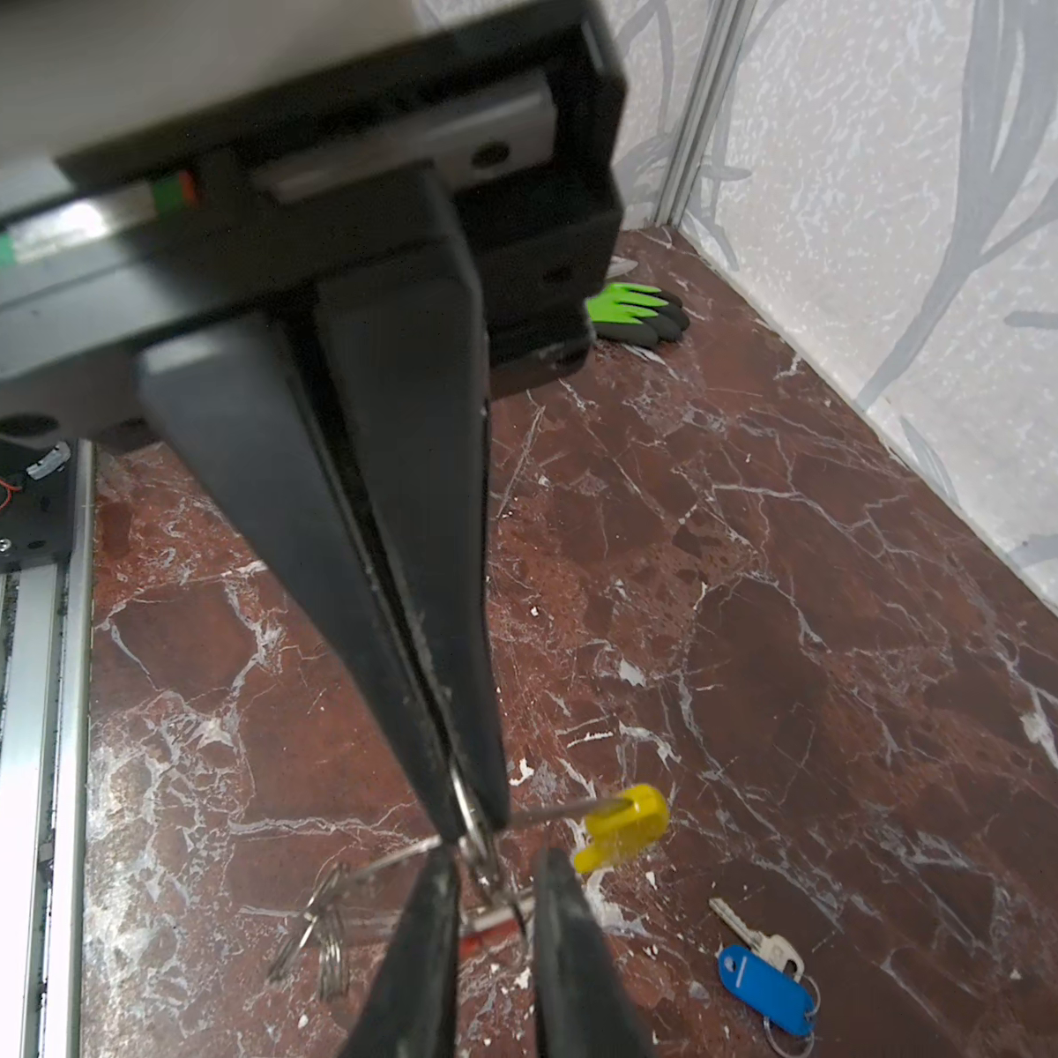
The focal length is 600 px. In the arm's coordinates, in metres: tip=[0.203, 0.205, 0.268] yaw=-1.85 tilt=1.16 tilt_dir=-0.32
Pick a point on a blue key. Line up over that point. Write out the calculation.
Blue key: at (771, 994)
Going straight down, the gripper lands at: (481, 873)
Offset right in the image ≈ 0.178 m
Offset up in the image ≈ 0.003 m
Image right, in the arm's axes = (cos(yaw), sin(yaw)) = (cos(-1.85), sin(-1.85)) = (-0.276, -0.961)
Image up, in the arm's axes = (-sin(yaw), cos(yaw)) = (0.961, -0.276)
Move = offset right × image right + offset up × image up = 0.178 × (-0.276, -0.961) + 0.003 × (0.961, -0.276) = (-0.046, -0.172) m
New position = tip + move = (0.203, 0.205) + (-0.046, -0.172) = (0.157, 0.033) m
Length of the move = √((-0.046)² + (-0.172)²) = 0.178 m
Lined up to begin with (within 0.02 m)? 0.178 ≥ 0.02, so no
